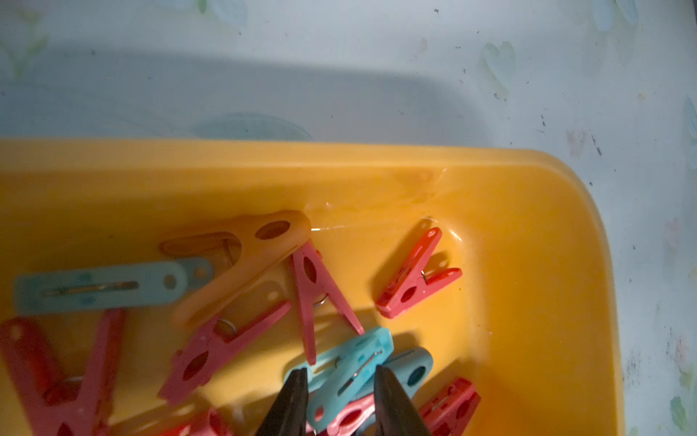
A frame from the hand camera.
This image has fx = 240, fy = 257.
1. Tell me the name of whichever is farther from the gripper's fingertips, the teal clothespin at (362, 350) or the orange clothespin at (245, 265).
orange clothespin
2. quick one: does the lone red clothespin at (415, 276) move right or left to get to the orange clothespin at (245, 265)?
left
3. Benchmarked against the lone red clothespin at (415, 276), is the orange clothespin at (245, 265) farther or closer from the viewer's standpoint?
closer
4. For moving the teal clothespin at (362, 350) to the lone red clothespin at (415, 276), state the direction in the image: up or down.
up
